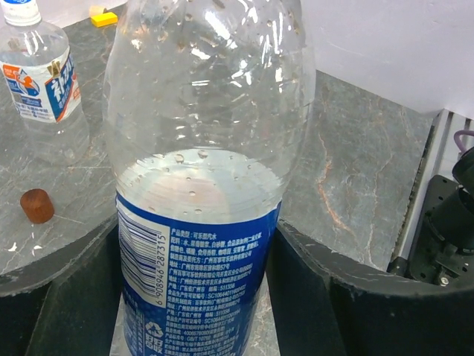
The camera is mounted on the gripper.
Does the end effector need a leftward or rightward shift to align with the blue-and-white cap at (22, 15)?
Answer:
left
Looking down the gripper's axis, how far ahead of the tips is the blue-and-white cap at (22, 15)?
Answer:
22.0 cm
